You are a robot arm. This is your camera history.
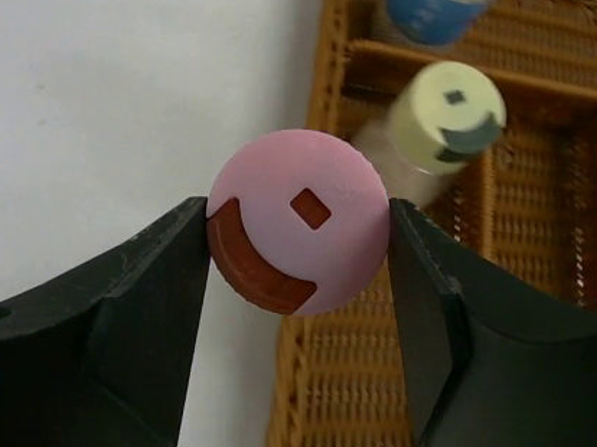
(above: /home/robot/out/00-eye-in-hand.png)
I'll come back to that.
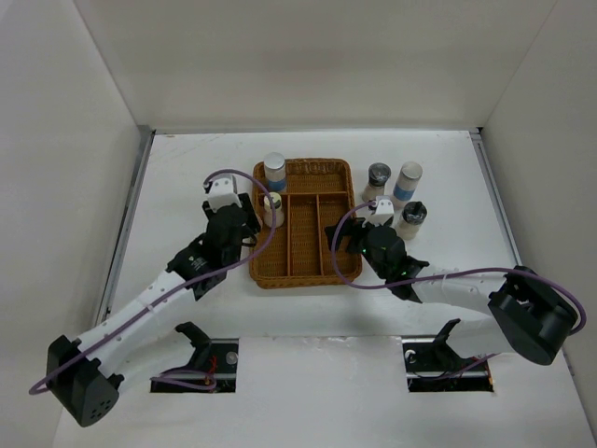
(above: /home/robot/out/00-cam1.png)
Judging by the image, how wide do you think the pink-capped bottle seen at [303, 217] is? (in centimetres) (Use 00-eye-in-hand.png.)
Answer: 4.4 cm.
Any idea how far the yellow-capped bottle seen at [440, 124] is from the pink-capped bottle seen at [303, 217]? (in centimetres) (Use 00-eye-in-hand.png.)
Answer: 14.2 cm.
